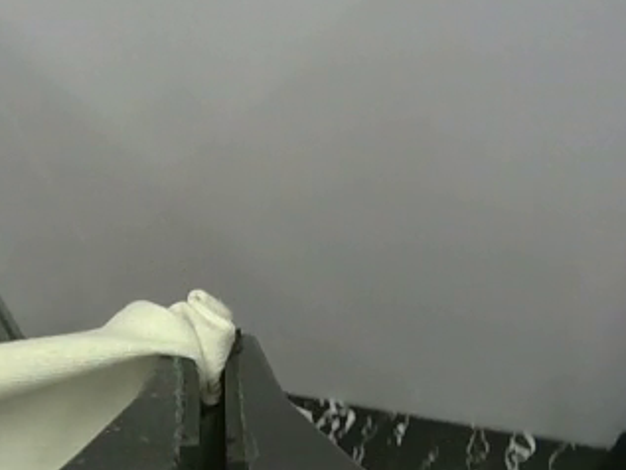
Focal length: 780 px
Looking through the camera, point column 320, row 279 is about 33.1 in away.
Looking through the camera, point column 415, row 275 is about 31.2 in away.
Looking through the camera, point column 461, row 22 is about 24.2 in away.
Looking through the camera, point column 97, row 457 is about 3.3 in away.
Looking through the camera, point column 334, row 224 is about 31.0 in away.
